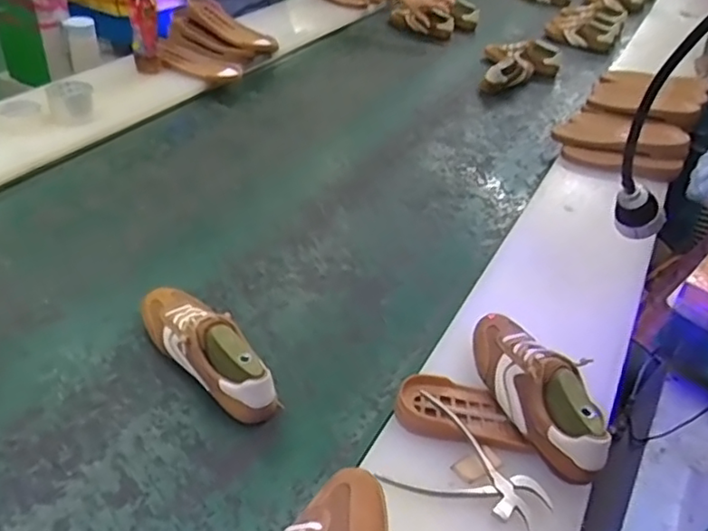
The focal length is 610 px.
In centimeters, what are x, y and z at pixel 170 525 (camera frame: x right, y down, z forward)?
(-20.7, 29.3, 69.2)

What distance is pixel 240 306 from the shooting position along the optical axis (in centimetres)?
98.9

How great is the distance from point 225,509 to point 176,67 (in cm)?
123.0

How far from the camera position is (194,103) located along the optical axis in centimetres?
156.2

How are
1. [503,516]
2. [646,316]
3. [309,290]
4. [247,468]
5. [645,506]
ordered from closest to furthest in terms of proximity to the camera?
[503,516]
[247,468]
[645,506]
[309,290]
[646,316]

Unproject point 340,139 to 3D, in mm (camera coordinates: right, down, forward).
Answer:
(-33, -311, 1517)

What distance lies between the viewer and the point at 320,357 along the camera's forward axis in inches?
35.96

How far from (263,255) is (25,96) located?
26.54 inches

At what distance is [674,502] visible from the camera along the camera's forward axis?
0.842 m

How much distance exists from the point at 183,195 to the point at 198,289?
0.847 ft

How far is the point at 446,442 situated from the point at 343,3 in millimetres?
2034

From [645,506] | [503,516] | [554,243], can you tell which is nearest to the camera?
[503,516]

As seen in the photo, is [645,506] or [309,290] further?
[309,290]

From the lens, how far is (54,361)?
34.46 inches

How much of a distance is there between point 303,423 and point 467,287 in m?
0.401

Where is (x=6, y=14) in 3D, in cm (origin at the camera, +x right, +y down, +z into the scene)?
(-93.6, -67.7, 165.1)

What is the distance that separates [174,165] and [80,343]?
1.602 ft

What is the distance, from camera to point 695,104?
145.7cm

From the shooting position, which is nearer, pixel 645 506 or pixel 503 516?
pixel 503 516

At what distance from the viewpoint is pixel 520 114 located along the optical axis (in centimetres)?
176.5

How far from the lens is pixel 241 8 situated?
7.662 ft

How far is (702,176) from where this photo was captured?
130.3 cm

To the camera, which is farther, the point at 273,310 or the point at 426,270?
the point at 426,270
